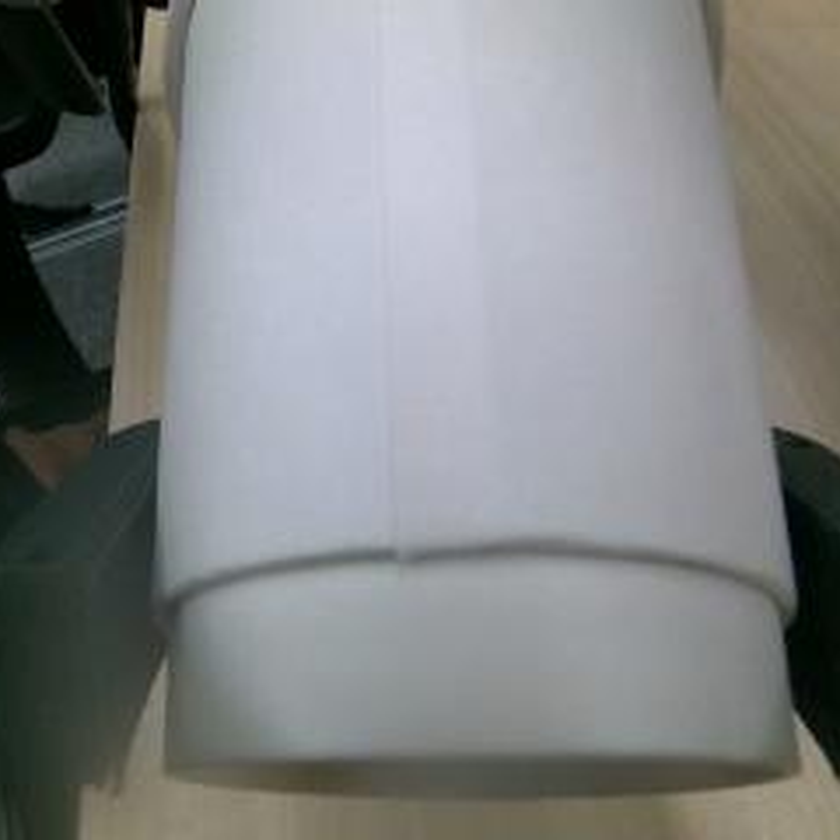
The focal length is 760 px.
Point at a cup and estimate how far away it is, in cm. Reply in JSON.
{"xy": [467, 351], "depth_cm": 5.7}
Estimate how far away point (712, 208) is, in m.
0.068
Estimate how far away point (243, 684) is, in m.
0.055
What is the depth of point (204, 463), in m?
0.063
